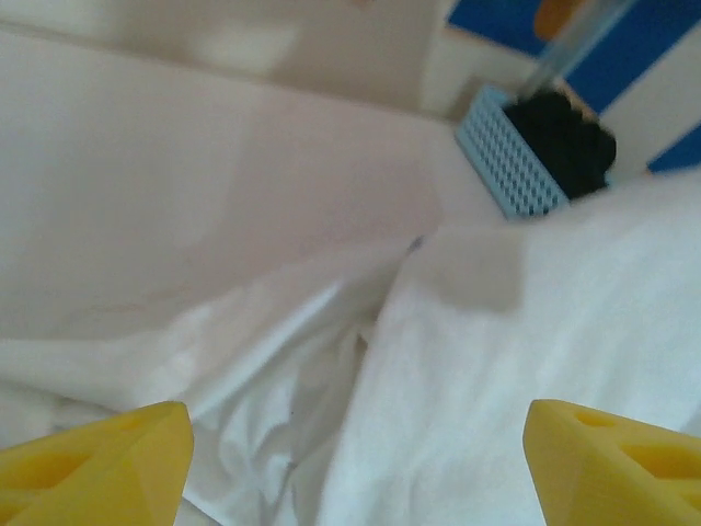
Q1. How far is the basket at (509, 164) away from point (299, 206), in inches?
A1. About 13 in

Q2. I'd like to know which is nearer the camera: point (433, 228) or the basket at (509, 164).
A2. Point (433, 228)

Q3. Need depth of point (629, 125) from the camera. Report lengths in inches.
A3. About 26 in

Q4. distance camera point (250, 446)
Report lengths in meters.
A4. About 0.26 m

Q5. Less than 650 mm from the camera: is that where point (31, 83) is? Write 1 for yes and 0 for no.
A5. 1

